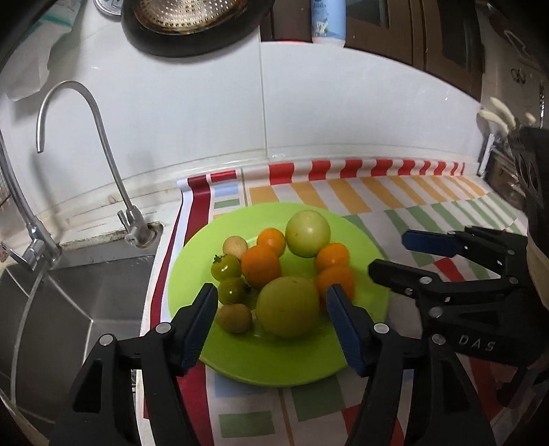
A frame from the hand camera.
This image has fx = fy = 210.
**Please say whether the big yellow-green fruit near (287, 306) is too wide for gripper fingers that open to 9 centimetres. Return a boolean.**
false

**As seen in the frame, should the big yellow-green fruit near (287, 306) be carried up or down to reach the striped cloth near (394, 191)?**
up

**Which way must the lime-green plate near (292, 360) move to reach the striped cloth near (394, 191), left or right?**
right

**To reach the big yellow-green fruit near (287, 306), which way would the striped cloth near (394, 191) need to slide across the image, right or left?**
left

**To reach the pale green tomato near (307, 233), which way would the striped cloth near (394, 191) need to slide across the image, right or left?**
left

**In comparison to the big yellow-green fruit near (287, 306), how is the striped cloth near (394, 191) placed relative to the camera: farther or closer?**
farther

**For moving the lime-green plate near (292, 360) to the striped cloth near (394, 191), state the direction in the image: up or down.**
up

